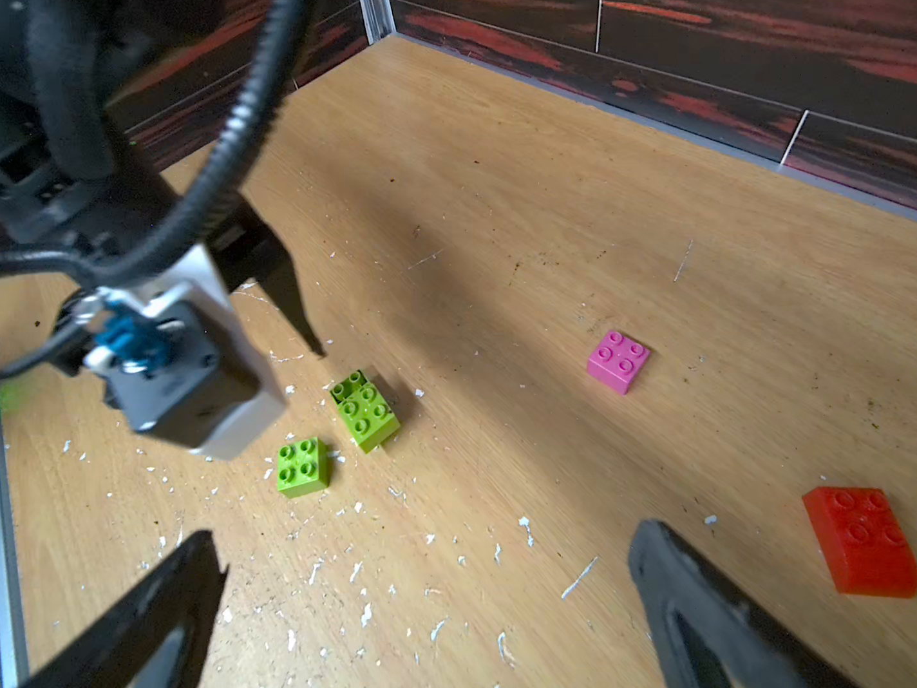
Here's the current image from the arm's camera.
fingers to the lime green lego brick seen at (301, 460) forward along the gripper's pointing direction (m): 0.176
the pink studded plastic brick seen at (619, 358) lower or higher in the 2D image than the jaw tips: higher
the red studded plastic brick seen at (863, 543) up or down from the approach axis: down
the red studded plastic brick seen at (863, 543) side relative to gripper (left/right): right
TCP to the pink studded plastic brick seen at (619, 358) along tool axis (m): 0.205
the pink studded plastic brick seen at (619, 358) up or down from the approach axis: down
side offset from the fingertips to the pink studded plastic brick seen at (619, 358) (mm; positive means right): +146
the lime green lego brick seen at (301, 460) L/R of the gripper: left
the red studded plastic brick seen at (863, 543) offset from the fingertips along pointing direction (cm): 9.0
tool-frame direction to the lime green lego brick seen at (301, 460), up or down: down
